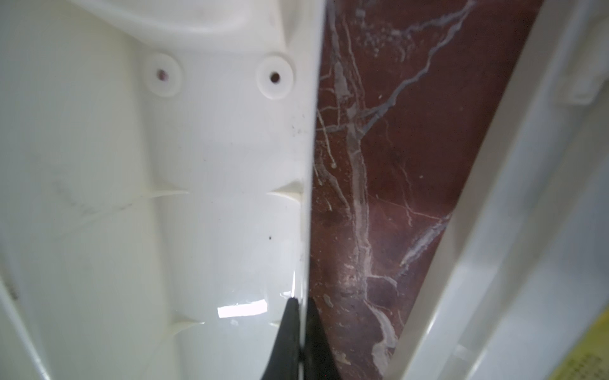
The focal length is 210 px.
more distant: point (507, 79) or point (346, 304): point (346, 304)
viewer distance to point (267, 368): 6.1cm
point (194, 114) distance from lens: 10.8cm
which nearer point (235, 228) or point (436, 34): point (436, 34)
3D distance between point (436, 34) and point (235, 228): 13.5cm
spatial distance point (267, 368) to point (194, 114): 10.5cm
